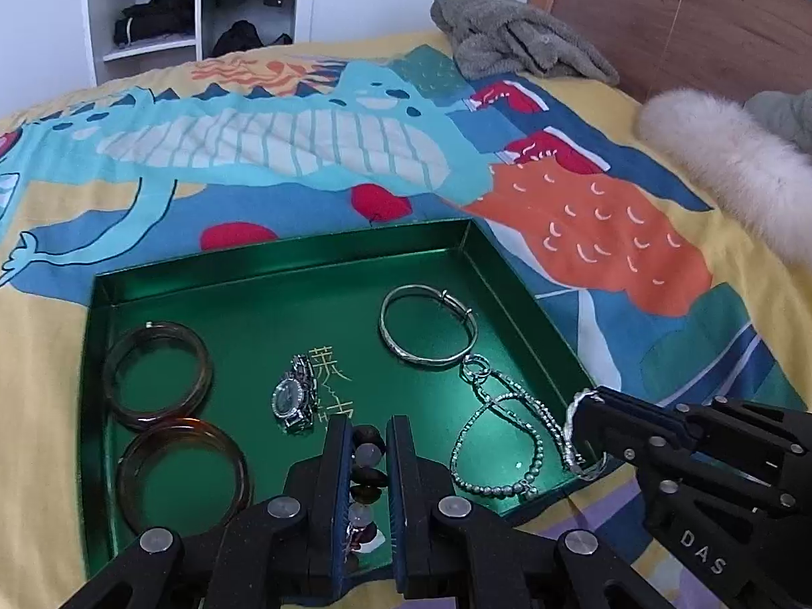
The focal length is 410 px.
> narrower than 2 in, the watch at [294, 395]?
Yep.
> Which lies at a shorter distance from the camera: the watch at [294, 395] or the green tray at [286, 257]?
The watch.
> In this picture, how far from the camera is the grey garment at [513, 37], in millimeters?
About 551 mm.
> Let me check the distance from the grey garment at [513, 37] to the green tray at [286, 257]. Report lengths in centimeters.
About 59.0 cm.
